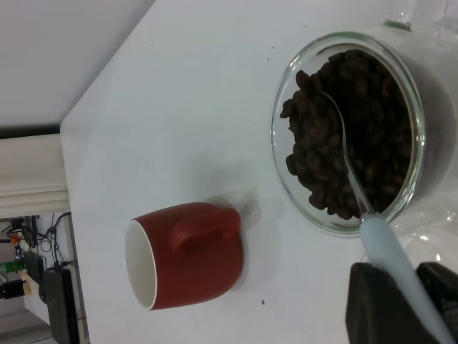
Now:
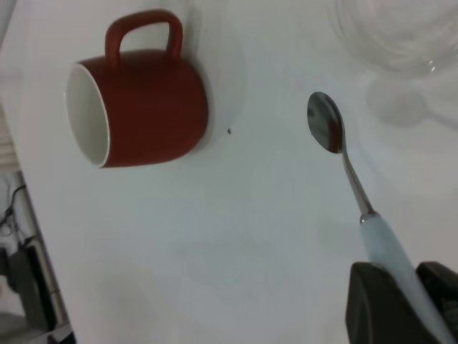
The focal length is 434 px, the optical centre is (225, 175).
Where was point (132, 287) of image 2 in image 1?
out of view
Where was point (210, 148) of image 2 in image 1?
[244, 305]
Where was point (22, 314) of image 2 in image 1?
[48, 324]
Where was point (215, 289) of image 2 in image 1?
out of view
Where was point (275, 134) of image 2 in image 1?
[303, 330]
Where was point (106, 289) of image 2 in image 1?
out of view
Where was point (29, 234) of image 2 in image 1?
[67, 258]
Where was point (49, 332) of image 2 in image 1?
out of view
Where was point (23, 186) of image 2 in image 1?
[68, 213]
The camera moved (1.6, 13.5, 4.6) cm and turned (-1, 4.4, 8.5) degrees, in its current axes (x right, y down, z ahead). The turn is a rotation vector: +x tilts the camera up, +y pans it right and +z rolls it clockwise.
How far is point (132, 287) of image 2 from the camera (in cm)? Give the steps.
Match in image 1: out of view, so can't triangulate
Estimated depth ≈ 56.7 cm
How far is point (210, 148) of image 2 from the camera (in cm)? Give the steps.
Match in image 1: (244, 305)
Lens distortion: small
With the camera's turn undone = (244, 305) rotated by (1, -4.4, -8.5) degrees = (229, 295)
Disparity in y = 295 - 148 = 147 px
Pixels from centre = 295 - 175 = 120 px
Depth = (focal length · move down - pixels from centre · move ahead) / disparity = (434 · 13.5 - 120 · 4.6) / 147 = (5859 - 552) / 147 = 5307 / 147 = 36.1 cm
